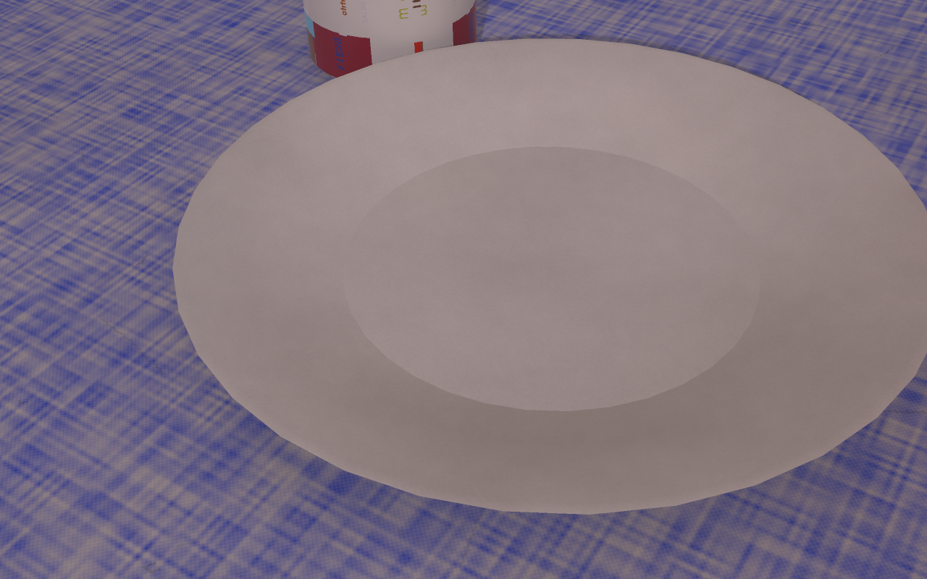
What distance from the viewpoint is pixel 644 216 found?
0.357 m

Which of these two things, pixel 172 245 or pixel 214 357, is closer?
pixel 214 357

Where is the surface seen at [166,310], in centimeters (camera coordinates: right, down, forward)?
(-9.0, 0.6, 33.3)

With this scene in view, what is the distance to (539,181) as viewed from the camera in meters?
0.373

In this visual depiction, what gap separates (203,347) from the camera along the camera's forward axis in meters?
0.290

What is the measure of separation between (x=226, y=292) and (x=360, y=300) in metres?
0.040

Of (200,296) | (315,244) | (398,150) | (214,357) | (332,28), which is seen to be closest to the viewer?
(214,357)

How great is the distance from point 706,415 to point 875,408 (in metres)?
0.041

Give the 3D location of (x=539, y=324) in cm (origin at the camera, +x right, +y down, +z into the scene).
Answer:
(2.2, 1.0, 31.9)

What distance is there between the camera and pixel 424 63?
1.328 ft

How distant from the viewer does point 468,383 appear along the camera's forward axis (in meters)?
0.301

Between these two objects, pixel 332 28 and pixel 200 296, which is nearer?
pixel 200 296

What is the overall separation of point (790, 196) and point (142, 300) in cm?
20.5

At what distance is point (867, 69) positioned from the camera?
1.419ft

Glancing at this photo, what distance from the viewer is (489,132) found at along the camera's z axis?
39.2 centimetres

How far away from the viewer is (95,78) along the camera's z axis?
1.451ft

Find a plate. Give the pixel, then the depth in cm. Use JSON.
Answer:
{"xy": [556, 276], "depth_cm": 33.5}

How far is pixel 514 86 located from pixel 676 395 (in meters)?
0.154
